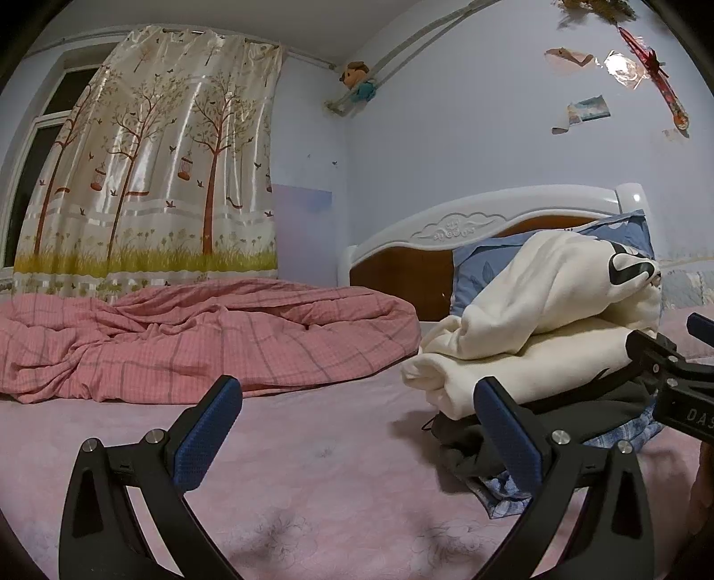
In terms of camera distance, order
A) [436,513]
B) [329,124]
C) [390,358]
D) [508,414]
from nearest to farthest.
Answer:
[508,414] → [436,513] → [390,358] → [329,124]

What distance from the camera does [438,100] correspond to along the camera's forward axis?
99.5 cm

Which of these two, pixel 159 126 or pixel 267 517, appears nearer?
pixel 267 517

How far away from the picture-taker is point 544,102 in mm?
617

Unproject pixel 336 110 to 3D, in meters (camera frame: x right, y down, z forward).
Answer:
(-0.127, -1.281, 1.558)

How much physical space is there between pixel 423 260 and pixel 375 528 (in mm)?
992

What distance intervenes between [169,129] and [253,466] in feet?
4.399

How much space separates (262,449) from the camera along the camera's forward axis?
0.305 m

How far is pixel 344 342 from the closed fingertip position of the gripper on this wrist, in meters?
0.541

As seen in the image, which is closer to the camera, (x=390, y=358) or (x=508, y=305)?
(x=508, y=305)

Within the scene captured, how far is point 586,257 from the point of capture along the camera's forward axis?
0.574ft

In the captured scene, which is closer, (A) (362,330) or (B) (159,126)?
(A) (362,330)

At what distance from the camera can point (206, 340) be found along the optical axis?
497 mm

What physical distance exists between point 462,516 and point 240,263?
3.768ft

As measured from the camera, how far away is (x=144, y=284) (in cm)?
84.5

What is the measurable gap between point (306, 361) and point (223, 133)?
121.7cm

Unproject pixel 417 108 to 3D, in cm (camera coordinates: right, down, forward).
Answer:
(31.0, -94.0, 109.9)

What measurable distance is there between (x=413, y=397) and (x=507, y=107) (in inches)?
42.06

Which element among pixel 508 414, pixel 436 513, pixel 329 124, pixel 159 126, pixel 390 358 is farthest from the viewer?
pixel 329 124

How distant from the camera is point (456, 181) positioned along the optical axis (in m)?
0.978

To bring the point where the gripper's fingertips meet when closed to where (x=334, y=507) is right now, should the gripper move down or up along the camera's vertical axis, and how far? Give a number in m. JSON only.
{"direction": "down", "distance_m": 0.149}

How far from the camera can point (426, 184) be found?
1101 mm

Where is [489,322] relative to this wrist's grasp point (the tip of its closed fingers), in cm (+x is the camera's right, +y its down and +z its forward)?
(10.4, -1.6, 6.3)

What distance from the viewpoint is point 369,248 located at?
1347mm

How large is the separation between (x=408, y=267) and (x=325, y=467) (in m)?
0.952

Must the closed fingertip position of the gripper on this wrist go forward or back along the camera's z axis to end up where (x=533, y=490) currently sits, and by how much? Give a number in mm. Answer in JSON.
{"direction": "back", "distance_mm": 79}

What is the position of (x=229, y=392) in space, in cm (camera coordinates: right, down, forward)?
(-5.0, 3.8, 9.7)
